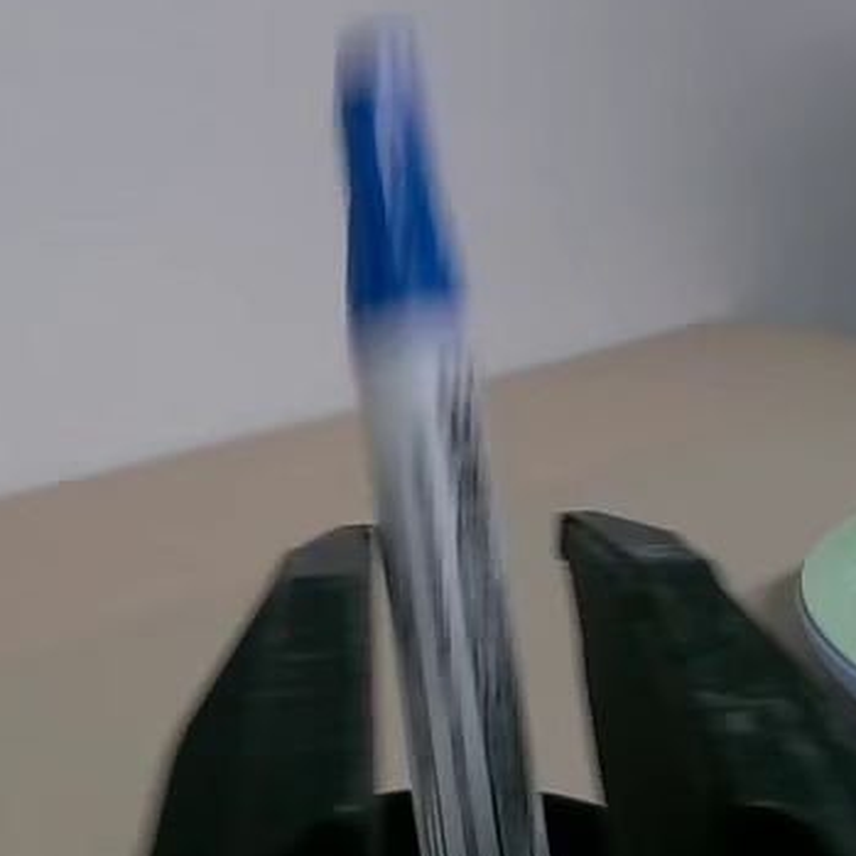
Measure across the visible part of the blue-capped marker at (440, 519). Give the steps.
Real span: about 1.2 cm
Endpoints: (380, 527), (490, 513)
Span in the image = sqrt((490 - 380)^2 + (527 - 513)^2) = 111 px
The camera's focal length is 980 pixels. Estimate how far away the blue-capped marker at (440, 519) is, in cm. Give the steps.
Distance from the camera = focal length * real span / span in the image = 980 * 1.2 / 111 = 10.6 cm
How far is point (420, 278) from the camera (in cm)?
10.7
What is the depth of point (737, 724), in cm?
6.9
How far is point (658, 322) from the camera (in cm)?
87.2
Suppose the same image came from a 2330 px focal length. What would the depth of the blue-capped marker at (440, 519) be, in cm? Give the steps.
Distance from the camera = focal length * real span / span in the image = 2330 * 1.2 / 111 = 25.2 cm
